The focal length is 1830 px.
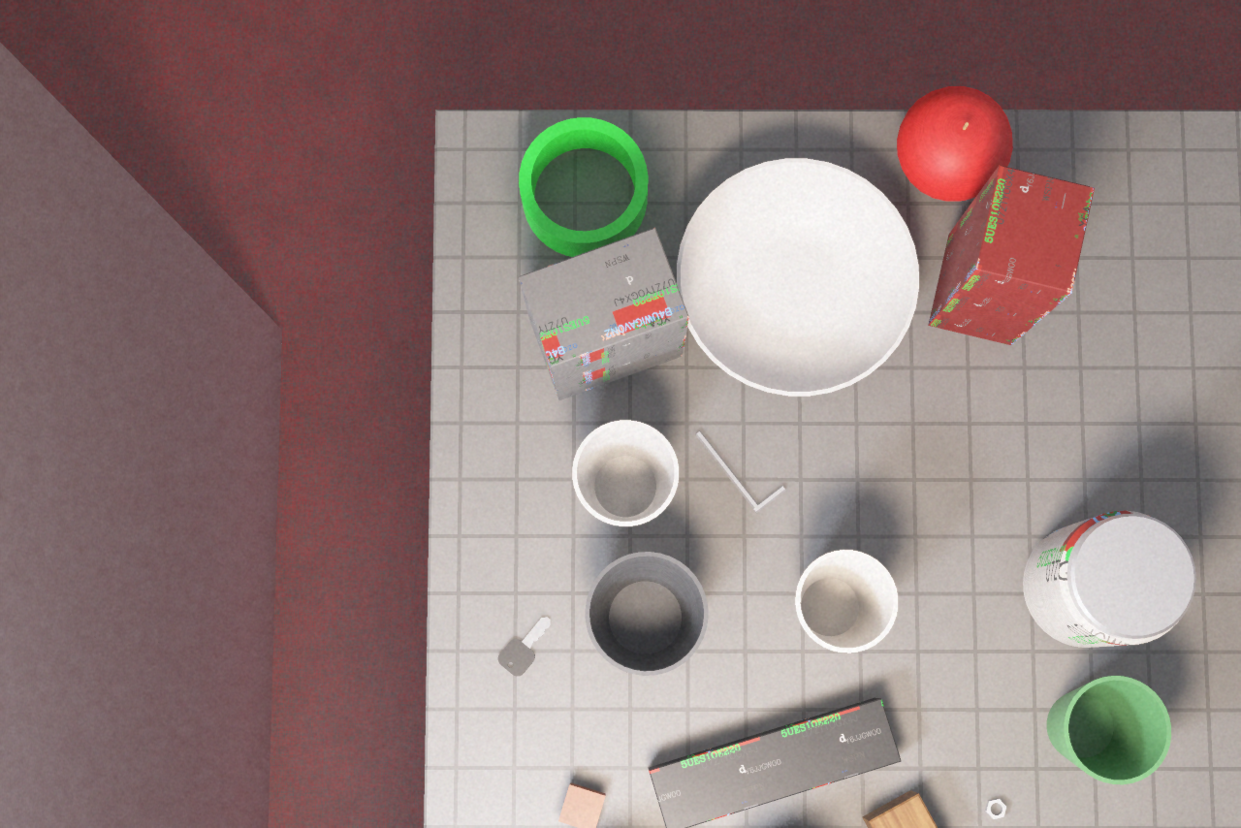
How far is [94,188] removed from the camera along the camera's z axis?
149.4 cm

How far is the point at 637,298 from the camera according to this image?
1.208m

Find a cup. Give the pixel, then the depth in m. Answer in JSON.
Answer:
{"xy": [1111, 729], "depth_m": 1.311}

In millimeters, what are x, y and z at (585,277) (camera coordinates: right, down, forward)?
(-23, -90, 1210)

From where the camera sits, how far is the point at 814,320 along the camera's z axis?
1.354 m

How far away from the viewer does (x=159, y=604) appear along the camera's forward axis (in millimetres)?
1704

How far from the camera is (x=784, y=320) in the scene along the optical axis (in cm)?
135.4

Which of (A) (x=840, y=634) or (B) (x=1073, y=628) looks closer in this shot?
(B) (x=1073, y=628)

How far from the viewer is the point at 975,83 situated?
2359 millimetres

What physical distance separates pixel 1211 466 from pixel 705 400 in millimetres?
374

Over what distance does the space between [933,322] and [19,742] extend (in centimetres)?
72.7

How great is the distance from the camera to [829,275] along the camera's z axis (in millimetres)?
1359

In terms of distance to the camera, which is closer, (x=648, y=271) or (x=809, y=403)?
(x=648, y=271)

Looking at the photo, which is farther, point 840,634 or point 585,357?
point 840,634

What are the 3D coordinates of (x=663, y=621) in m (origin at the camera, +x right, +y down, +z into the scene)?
(0.031, 0.150, 1.322)

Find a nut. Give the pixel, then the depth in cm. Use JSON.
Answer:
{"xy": [989, 809], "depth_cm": 130.0}

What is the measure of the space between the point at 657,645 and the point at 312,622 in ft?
3.380

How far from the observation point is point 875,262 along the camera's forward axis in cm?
134.7

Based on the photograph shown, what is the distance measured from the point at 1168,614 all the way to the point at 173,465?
971mm
